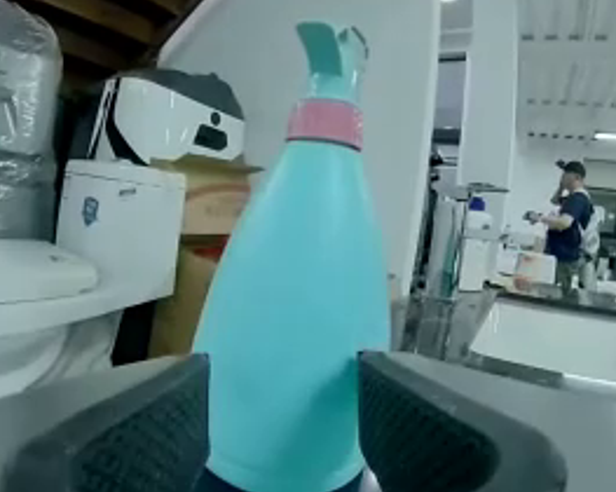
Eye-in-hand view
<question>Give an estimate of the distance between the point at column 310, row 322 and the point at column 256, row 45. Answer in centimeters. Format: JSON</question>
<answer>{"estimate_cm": 175.6}</answer>
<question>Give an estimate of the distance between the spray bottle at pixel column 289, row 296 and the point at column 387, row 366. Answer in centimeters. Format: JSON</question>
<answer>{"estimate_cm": 3.4}</answer>
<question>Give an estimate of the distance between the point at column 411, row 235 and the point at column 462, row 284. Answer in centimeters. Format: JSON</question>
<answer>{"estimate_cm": 57.2}</answer>
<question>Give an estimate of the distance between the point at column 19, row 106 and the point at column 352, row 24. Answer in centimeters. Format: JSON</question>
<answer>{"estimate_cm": 122.7}</answer>
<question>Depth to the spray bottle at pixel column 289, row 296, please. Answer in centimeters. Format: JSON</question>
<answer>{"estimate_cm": 10.6}</answer>
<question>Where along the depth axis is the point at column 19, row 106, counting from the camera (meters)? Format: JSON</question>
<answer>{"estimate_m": 0.741}</answer>
